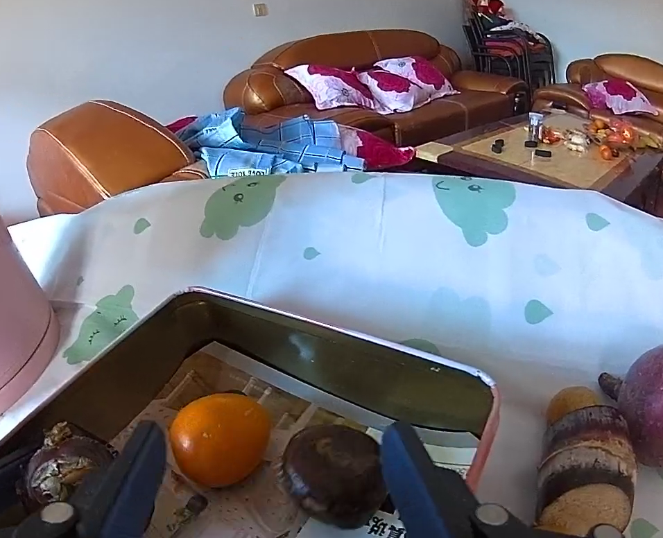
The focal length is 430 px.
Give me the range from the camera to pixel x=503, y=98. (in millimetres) 2737 millimetres
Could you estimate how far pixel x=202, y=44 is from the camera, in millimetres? 2224 millimetres
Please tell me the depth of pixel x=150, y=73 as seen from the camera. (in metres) 2.088 metres
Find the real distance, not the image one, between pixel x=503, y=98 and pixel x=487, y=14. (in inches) 50.1 inches
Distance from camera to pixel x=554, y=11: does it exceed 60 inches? Yes
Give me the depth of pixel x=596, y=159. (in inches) 54.7 inches
